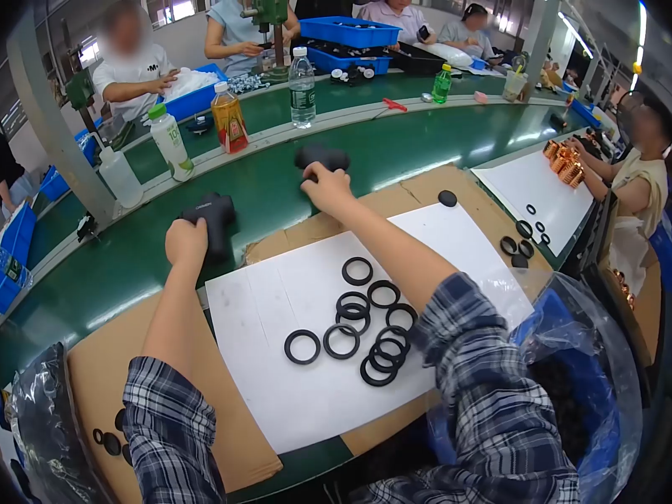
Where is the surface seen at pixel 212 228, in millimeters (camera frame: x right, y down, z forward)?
(-212, -40, 405)

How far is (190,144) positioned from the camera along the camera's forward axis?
654 mm

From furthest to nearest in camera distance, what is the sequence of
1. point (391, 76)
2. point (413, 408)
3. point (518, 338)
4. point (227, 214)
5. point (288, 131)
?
point (391, 76) → point (288, 131) → point (227, 214) → point (518, 338) → point (413, 408)

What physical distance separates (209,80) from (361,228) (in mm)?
892

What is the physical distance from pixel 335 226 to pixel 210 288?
24.4 centimetres

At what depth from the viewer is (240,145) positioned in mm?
571

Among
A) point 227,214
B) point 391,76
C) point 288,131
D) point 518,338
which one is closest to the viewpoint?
point 518,338

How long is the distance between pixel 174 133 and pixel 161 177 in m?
0.145

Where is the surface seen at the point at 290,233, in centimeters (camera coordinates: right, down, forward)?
(-8.0, -3.3, 44.9)

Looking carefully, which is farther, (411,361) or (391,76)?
(391,76)

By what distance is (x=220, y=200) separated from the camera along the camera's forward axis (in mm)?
443

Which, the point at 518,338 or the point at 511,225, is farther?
the point at 511,225

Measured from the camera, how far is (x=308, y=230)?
0.456m

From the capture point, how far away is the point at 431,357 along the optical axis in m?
0.249

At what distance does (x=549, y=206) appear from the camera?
531mm

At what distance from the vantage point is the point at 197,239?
0.355 m

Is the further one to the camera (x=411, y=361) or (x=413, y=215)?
(x=413, y=215)

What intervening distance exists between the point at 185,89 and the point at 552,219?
1220 millimetres

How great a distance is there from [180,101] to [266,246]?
0.677 meters

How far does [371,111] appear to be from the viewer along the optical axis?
0.697 metres

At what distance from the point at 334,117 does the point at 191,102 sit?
0.521 metres

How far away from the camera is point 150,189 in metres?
0.508

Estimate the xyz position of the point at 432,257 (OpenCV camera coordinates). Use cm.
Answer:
(11.3, 0.6, 28.9)
